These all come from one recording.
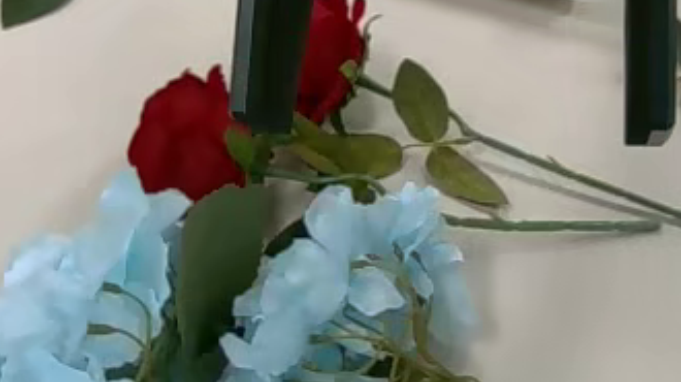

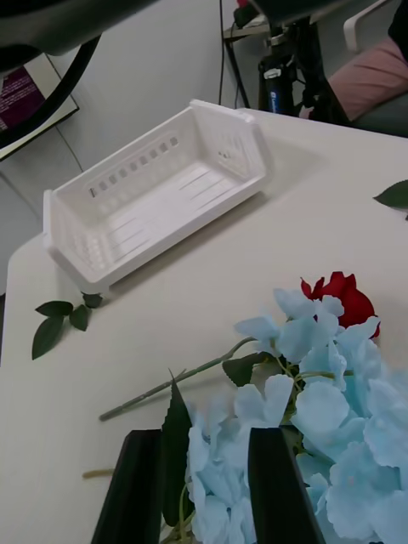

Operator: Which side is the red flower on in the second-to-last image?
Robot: left
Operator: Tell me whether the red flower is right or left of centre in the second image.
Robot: right
